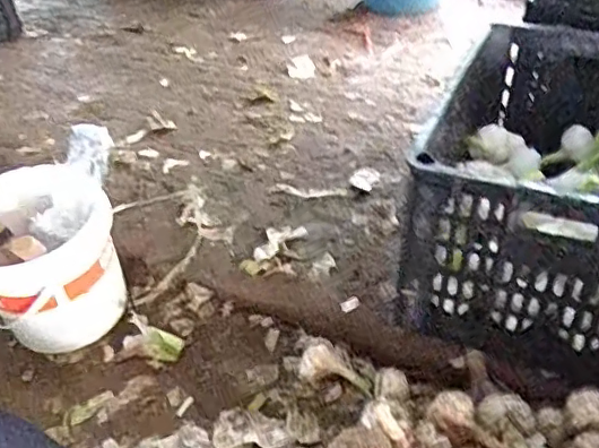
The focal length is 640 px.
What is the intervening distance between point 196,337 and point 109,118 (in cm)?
53.9

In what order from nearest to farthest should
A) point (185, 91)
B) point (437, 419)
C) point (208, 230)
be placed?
point (437, 419) → point (208, 230) → point (185, 91)

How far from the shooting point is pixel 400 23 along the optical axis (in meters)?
1.712

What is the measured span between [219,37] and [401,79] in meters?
0.487

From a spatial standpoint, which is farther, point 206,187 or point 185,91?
point 185,91

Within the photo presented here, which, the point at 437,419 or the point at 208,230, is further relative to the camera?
the point at 208,230

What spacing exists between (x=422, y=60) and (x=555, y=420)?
0.943 meters

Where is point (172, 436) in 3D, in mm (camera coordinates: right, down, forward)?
(-151, 251, 747)

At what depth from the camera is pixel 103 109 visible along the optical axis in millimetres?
1218

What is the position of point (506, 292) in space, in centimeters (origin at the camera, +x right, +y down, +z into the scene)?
(21.9, 7.2, 67.9)

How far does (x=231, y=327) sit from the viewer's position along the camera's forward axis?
0.884 m

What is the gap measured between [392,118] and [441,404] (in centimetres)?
66.9

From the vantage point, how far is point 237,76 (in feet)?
4.403

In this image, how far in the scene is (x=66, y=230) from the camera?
0.790 metres

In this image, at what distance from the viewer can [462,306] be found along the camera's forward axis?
2.336 ft

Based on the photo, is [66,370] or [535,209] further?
[66,370]

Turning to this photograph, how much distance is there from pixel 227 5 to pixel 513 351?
1.403 m

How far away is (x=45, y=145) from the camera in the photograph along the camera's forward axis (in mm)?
1115

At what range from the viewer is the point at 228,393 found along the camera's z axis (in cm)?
79.5

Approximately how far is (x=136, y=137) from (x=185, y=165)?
14.5 centimetres

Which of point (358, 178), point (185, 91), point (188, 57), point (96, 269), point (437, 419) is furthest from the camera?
point (188, 57)

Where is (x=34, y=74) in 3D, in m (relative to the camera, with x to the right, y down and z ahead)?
(-0.574, -0.324, 1.366)

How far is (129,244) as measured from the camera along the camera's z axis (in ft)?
3.059
